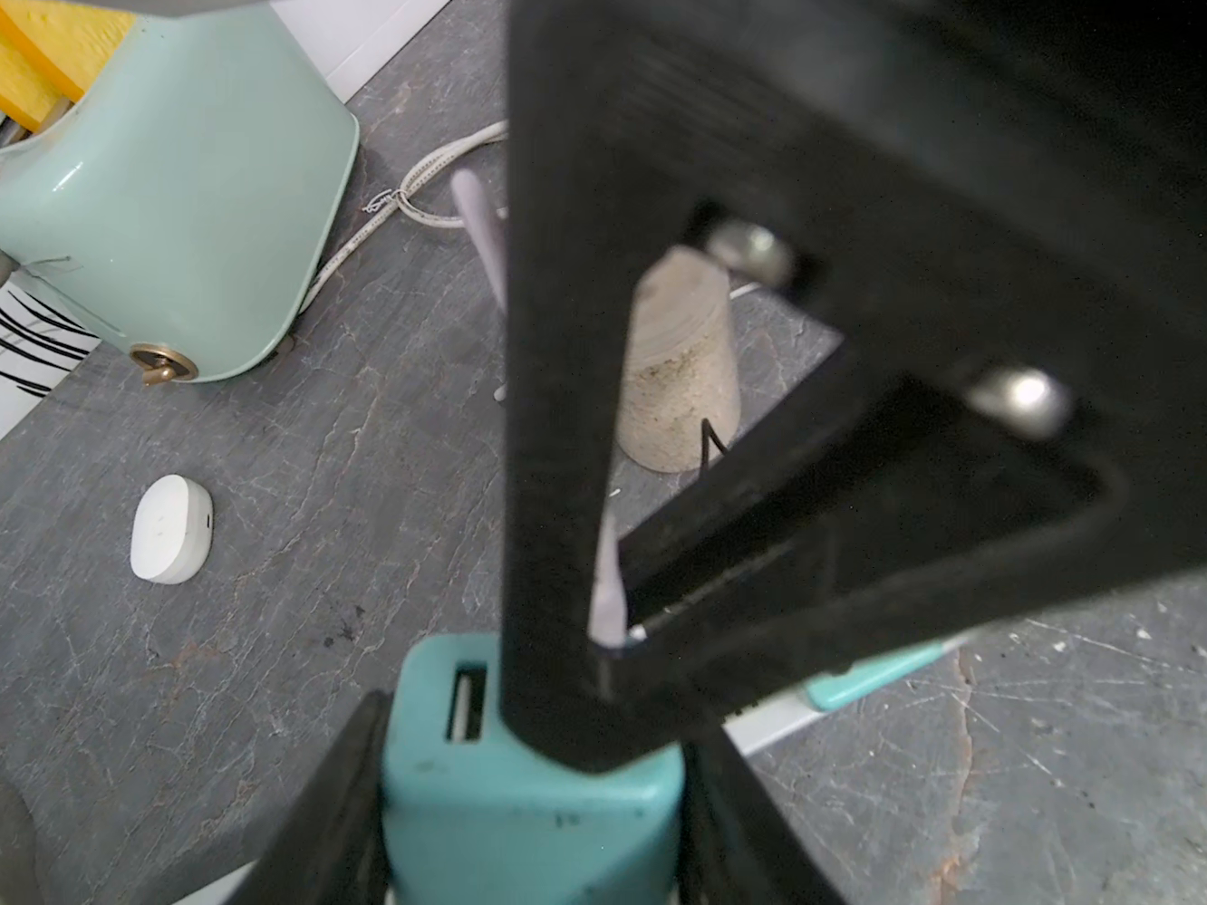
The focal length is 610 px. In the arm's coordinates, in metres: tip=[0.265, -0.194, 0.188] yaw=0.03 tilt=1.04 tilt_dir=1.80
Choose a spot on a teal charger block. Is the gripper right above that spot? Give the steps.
Teal charger block: at (514, 834)
Going straight down, the gripper lands at: (531, 710)
Gap right in the picture ≈ 0.006 m (measured parallel to the ground, though from here the point appears left of the landing spot)
Gap up in the picture ≈ -0.013 m
Picture right, in the arm's axes = (cos(yaw), sin(yaw)) = (cos(0.03), sin(0.03)) = (1.000, 0.030)
Picture up, in the arm's axes = (-sin(yaw), cos(yaw)) = (-0.030, 1.000)
Move = gap right × picture right + gap up × picture up = 0.006 × (1.000, 0.030) + (-0.013) × (-0.030, 1.000) = (0.006, -0.013) m
New position = tip + move = (0.265, -0.194) + (0.006, -0.013) = (0.271, -0.207) m
Distance to move = √(0.006² + (-0.013)²) = 0.014 m
Lined up (within 0.02 m)? 0.014 < 0.02, so yes
